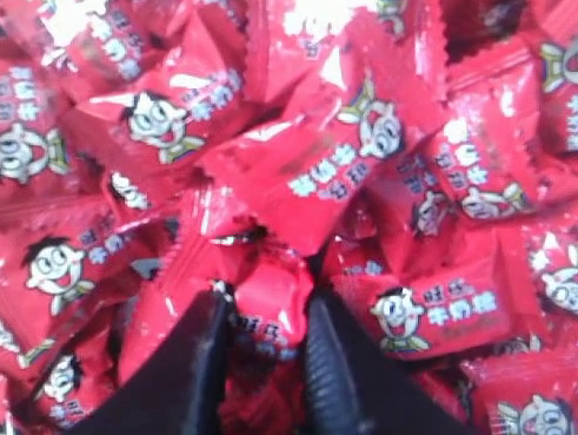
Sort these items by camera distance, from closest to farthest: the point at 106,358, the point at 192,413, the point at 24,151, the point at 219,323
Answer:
the point at 192,413 < the point at 219,323 < the point at 24,151 < the point at 106,358

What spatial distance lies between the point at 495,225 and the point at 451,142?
0.023 m

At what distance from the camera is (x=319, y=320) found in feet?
0.339

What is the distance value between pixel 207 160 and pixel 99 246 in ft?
0.128

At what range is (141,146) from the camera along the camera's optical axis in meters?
0.121

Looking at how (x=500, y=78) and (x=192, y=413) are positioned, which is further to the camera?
(x=500, y=78)

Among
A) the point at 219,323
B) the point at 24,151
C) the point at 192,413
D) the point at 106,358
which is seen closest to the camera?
the point at 192,413

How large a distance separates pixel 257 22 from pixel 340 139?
1.19 inches

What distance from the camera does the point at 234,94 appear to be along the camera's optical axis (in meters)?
0.119

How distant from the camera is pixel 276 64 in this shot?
116mm

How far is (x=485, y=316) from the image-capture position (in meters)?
0.130

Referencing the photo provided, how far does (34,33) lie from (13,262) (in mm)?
50

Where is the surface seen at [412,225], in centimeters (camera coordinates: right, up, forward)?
(2.8, -0.2, 13.4)

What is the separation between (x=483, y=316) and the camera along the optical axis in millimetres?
130

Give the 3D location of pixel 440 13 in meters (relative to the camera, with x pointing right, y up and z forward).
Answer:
(0.030, 0.040, 0.113)

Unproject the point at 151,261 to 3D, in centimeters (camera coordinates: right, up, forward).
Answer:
(-3.6, -1.1, 15.1)

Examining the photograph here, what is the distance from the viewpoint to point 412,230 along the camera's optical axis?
0.134 meters

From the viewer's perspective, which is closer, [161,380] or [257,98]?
[161,380]

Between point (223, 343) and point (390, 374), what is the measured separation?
3.1 centimetres

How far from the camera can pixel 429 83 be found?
117 millimetres

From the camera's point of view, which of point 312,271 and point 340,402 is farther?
point 312,271

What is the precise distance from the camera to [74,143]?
0.126 meters
